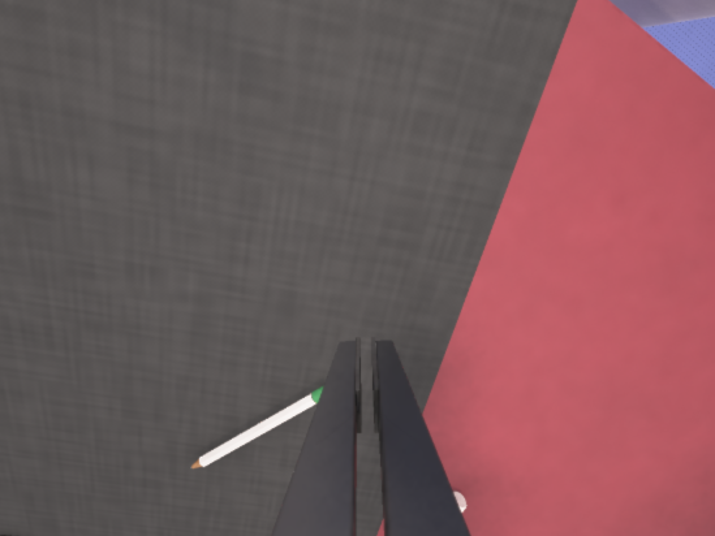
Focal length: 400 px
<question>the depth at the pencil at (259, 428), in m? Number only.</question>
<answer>0.261</answer>
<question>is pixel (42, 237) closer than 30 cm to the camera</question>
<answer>yes</answer>
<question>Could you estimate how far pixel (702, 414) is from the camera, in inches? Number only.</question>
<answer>10.6</answer>
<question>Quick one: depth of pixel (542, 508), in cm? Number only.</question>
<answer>31.2</answer>
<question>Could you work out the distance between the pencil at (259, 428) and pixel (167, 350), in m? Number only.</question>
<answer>0.077</answer>
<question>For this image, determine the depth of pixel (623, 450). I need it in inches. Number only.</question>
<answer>11.2</answer>
